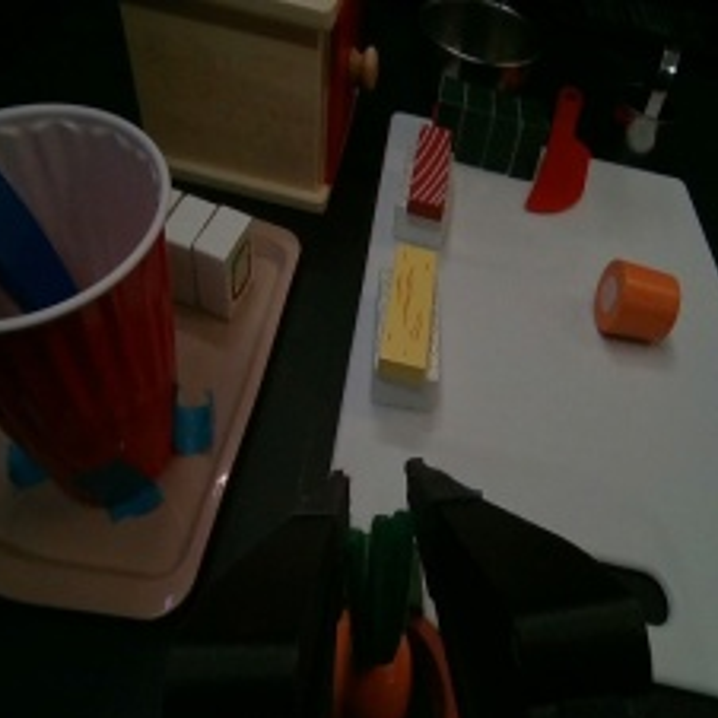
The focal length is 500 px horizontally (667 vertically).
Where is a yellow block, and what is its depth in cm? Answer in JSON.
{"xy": [405, 354], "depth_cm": 25.6}
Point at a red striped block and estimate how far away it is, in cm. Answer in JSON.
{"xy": [433, 160], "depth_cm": 34.3}
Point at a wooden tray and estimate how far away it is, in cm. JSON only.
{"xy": [36, 548], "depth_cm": 22.3}
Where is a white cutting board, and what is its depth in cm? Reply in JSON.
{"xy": [662, 462], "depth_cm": 28.4}
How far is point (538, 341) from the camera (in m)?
0.32
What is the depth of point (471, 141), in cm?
39.2
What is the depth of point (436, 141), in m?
0.35
